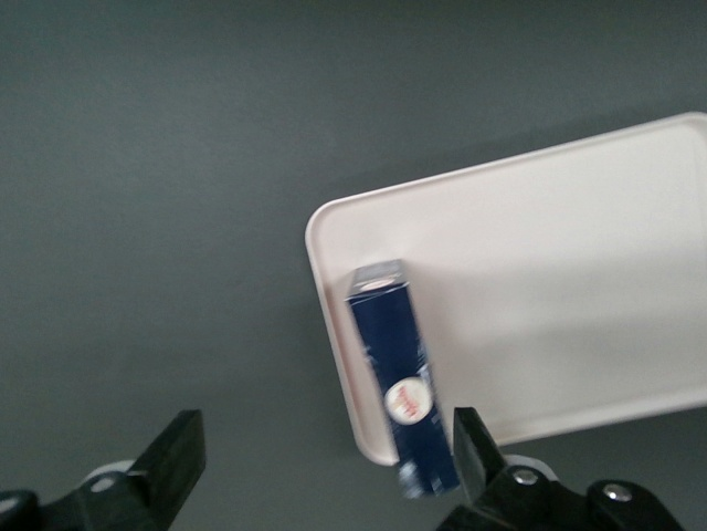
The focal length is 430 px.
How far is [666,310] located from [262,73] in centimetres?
42.7

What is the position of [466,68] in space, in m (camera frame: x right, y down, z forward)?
(0.096, -0.178, 0.373)

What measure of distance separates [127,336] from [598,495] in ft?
1.40

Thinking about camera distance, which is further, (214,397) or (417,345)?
(214,397)

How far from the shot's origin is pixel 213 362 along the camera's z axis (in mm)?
419

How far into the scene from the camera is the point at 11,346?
0.42m

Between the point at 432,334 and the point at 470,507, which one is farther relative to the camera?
the point at 432,334

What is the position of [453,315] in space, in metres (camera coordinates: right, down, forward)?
(0.090, 0.041, 0.397)

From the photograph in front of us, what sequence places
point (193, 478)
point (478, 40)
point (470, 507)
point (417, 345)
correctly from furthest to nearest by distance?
point (478, 40), point (417, 345), point (193, 478), point (470, 507)

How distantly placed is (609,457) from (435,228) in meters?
0.28

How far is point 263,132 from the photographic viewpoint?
385 millimetres

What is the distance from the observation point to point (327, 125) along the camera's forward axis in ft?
1.26

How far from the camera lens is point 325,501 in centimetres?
43.6

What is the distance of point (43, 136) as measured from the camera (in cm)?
39.2

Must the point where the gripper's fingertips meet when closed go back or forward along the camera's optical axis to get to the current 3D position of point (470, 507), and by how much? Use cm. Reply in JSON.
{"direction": "back", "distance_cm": 6.7}

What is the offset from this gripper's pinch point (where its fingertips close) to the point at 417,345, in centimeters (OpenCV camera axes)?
(5.3, -0.2, 12.7)

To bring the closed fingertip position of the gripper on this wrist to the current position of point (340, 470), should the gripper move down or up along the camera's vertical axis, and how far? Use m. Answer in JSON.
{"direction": "down", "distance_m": 0.148}

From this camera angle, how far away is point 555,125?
14.83 inches

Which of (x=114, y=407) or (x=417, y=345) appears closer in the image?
(x=417, y=345)

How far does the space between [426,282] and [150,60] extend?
31.9 centimetres

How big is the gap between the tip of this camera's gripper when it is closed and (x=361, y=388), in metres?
0.26

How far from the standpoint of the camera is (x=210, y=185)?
394 millimetres

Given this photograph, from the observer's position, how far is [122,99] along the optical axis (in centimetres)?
38.5

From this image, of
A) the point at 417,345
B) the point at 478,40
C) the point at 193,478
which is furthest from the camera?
the point at 478,40

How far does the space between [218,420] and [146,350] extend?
0.10 meters

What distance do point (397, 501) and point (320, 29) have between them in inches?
17.85

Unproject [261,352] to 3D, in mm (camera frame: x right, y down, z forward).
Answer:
(-92, 78, 415)
